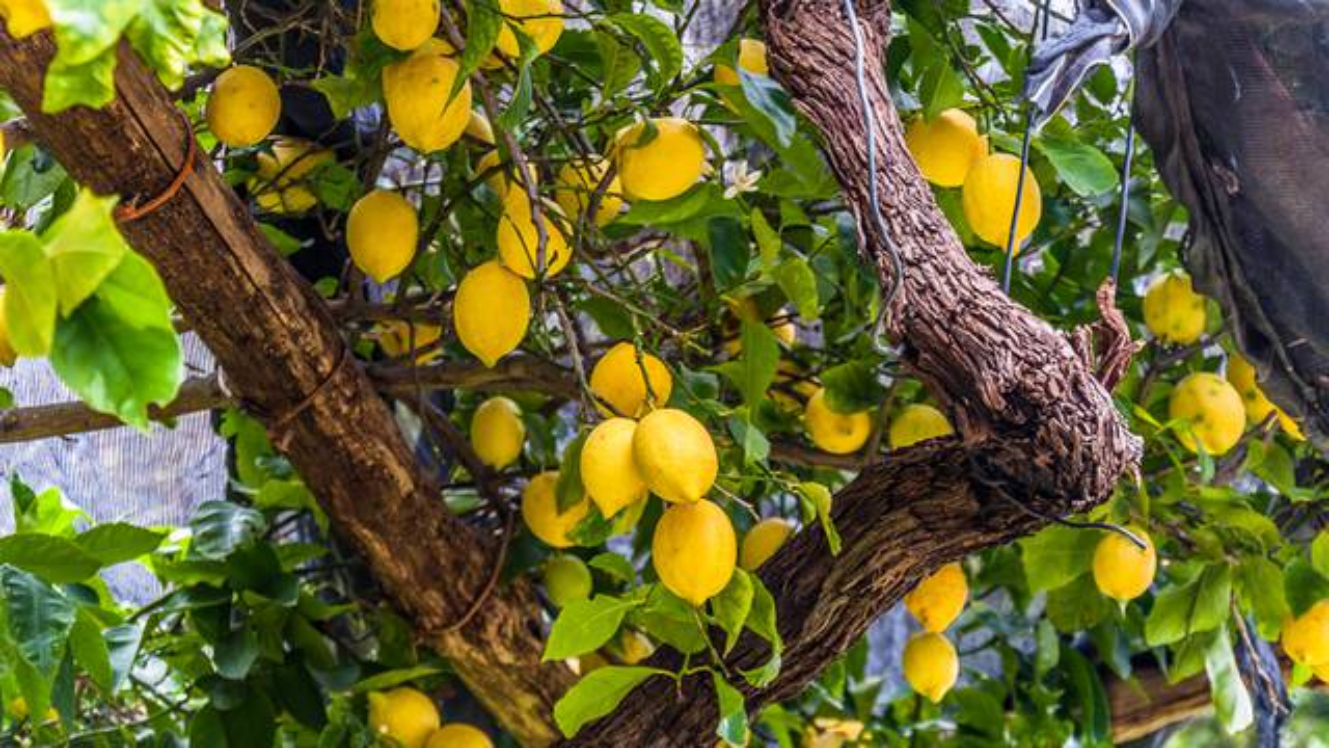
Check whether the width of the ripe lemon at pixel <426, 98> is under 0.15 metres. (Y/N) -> Y.
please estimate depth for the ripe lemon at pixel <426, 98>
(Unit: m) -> 2.30 metres.
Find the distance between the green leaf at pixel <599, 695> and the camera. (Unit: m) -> 2.51 metres.
